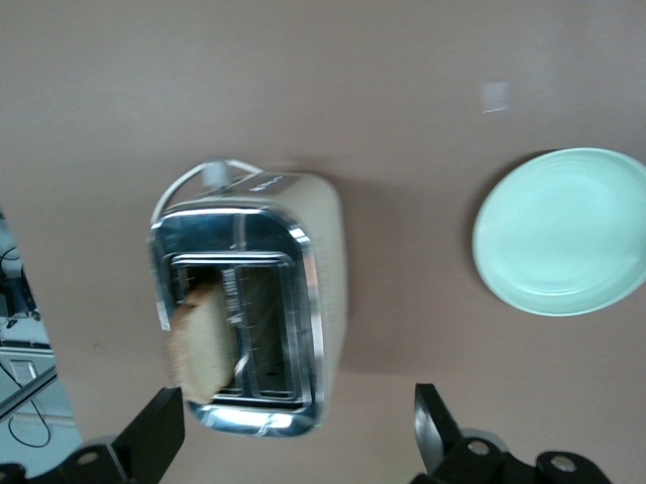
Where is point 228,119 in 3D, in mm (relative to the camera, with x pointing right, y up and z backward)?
(-119, 155, -477)

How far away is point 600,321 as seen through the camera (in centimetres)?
48.7

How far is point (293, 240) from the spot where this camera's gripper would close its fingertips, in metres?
0.171

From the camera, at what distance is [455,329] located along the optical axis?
52.3 centimetres

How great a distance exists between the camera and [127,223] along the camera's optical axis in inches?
21.60

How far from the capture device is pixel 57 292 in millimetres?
612

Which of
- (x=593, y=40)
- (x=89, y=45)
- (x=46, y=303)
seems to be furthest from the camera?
(x=46, y=303)

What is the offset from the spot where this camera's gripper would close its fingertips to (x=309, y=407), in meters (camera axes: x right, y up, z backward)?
(-0.006, -0.095, -0.214)

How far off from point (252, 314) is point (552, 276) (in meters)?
0.359

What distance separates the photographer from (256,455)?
0.663 metres

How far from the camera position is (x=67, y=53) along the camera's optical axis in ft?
1.582

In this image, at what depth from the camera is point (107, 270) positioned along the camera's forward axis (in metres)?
0.581

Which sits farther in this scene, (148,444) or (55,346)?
(55,346)

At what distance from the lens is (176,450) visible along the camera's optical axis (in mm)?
139

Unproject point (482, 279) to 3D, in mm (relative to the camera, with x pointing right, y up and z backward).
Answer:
(198, -42, -494)

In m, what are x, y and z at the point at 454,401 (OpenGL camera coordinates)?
(0.185, -0.225, -0.561)

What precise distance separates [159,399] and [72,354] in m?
0.645

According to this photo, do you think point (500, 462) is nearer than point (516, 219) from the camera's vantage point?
Yes

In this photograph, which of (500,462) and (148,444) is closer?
(500,462)

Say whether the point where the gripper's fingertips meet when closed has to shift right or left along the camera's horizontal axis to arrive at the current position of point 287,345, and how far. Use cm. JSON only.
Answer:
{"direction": "left", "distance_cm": 2.5}

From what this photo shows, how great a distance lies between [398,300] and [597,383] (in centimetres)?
28.7

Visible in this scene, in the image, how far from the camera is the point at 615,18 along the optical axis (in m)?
0.384

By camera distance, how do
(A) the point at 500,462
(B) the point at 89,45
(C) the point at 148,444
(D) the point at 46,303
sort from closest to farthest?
(A) the point at 500,462 → (C) the point at 148,444 → (B) the point at 89,45 → (D) the point at 46,303

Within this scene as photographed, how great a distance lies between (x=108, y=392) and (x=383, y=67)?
672 millimetres

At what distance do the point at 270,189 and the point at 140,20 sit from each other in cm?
28.0

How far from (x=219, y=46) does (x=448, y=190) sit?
316 millimetres

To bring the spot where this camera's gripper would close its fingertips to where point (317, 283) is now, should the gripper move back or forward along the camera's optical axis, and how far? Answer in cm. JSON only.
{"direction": "forward", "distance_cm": 17.0}
